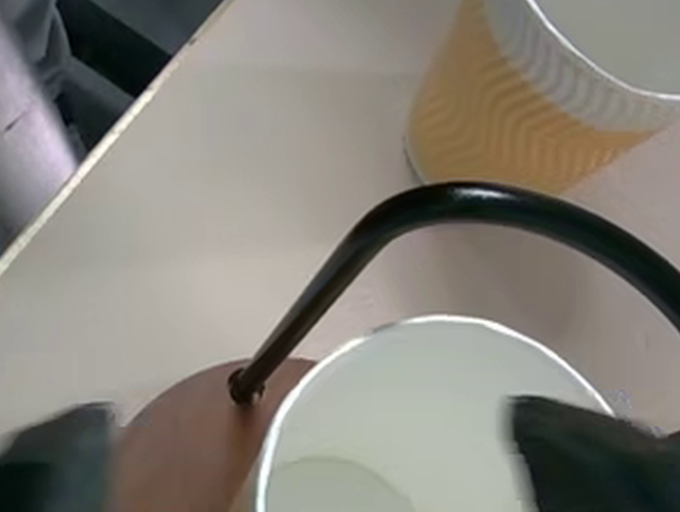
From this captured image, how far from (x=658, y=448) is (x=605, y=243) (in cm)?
7.1

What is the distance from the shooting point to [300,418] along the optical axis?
19.7 centimetres

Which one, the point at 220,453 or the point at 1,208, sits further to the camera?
the point at 1,208

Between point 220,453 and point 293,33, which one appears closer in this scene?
point 220,453

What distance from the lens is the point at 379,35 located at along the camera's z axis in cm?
31.3

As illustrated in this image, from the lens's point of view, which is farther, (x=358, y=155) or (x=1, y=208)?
(x=1, y=208)

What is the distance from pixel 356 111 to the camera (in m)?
0.30

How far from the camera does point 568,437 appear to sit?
0.09 meters

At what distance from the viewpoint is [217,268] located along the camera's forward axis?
0.26 m

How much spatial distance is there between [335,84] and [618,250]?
6.37 inches

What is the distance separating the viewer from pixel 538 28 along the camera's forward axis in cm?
21.6

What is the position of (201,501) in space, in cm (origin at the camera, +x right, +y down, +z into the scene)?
(-3.5, 6.3, 22.6)

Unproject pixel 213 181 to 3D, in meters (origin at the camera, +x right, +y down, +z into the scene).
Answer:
(-0.038, -0.022, 0.270)

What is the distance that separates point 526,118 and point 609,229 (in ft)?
0.31

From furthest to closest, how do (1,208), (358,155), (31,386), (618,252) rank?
(1,208) > (358,155) > (31,386) > (618,252)

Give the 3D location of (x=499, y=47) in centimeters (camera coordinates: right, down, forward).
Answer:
(3.8, -5.0, 23.1)

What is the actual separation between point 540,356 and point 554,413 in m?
0.08

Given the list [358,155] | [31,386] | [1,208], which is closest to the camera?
[31,386]

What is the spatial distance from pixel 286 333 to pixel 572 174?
10.6 cm

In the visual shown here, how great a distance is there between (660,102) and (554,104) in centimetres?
2.4

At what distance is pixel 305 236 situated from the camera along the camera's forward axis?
274 millimetres

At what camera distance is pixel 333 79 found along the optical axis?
30.0cm

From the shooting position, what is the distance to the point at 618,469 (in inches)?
3.28
